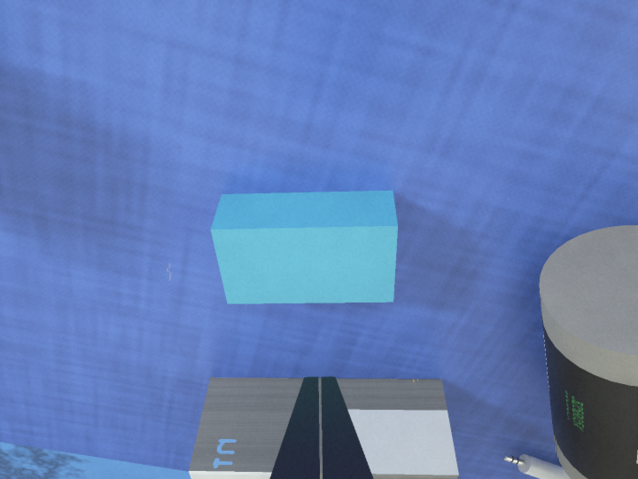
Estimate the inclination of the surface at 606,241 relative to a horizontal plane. 90°
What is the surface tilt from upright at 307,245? 90°
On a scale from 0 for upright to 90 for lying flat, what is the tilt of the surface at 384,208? 0°
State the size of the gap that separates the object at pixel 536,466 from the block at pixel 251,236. 15.0 cm
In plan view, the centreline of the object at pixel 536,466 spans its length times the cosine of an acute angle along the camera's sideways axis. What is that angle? 28°
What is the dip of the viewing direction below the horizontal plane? 51°
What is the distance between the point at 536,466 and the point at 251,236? 21.7 cm
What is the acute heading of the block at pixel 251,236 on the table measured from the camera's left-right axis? 3°
